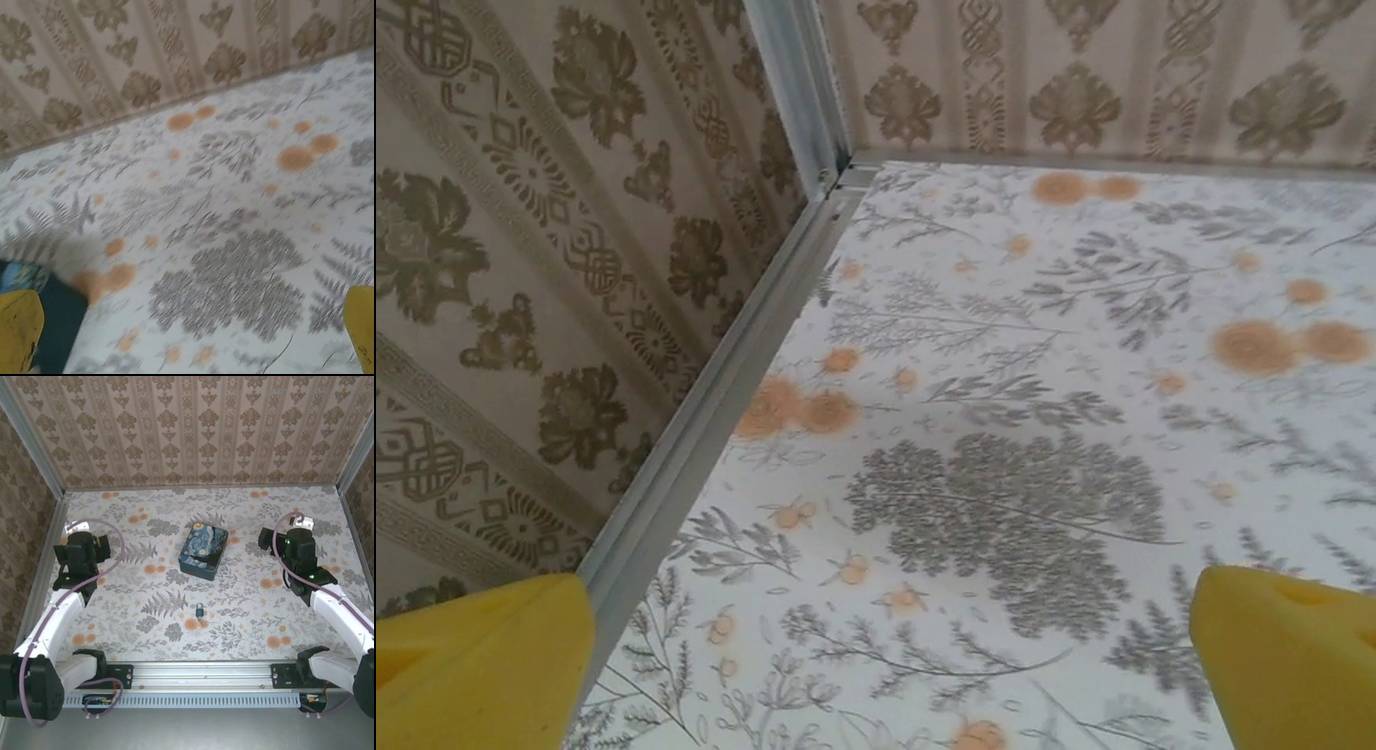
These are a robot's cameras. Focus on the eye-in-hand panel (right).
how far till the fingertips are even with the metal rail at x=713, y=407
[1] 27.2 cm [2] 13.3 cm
[1]
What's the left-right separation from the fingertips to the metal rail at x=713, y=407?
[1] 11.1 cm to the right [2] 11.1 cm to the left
[2]
